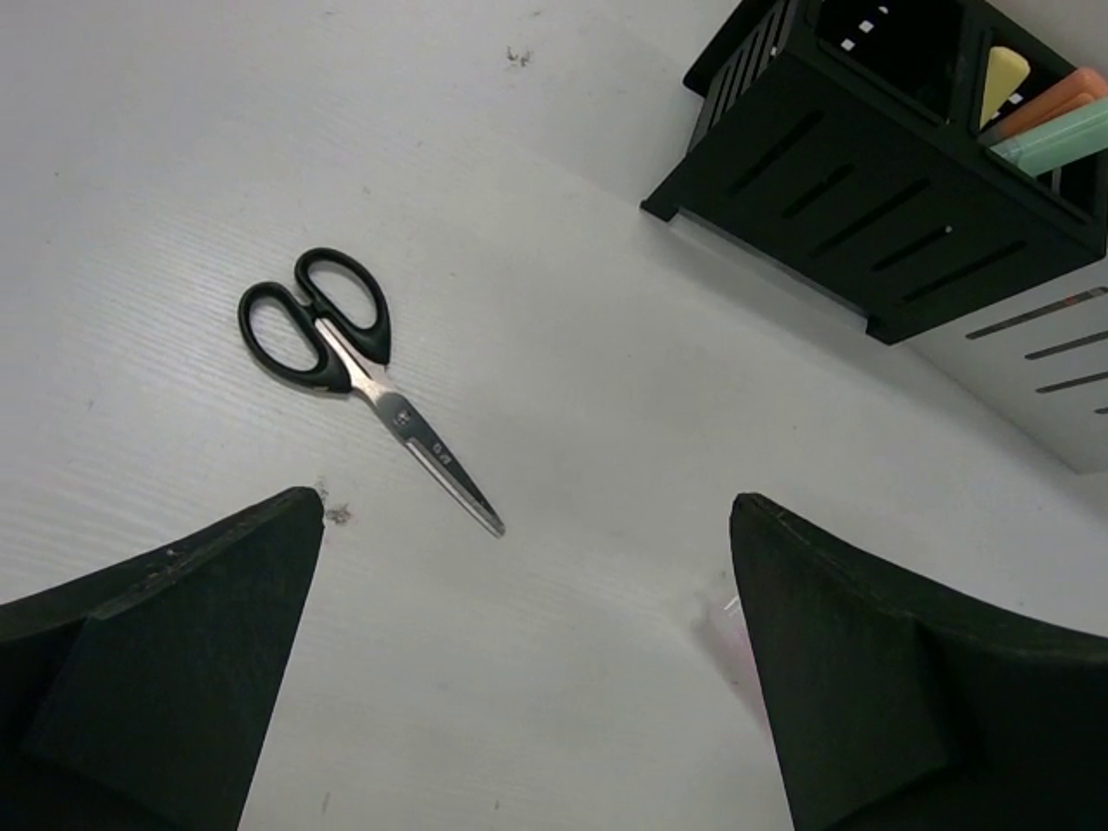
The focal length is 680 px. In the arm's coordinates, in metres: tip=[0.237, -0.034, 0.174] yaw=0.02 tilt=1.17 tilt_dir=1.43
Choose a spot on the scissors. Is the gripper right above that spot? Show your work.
Scissors: at (347, 355)
Where the gripper would land: (404, 553)
Error right in the image ≈ -0.032 m
Error up in the image ≈ 0.086 m
Image right, in the arm's axes = (cos(yaw), sin(yaw)) = (cos(0.02), sin(0.02)) = (1.000, 0.020)
Image up, in the arm's axes = (-sin(yaw), cos(yaw)) = (-0.020, 1.000)
Move = error right × image right + error up × image up = -0.032 × (1.000, 0.020) + 0.086 × (-0.020, 1.000) = (-0.034, 0.085) m
New position = tip + move = (0.237, -0.034) + (-0.034, 0.085) = (0.203, 0.051) m
Distance to move = √((-0.034)² + 0.085²) = 0.092 m
Lined up (within 0.02 m)? 0.092 ≥ 0.02, so no
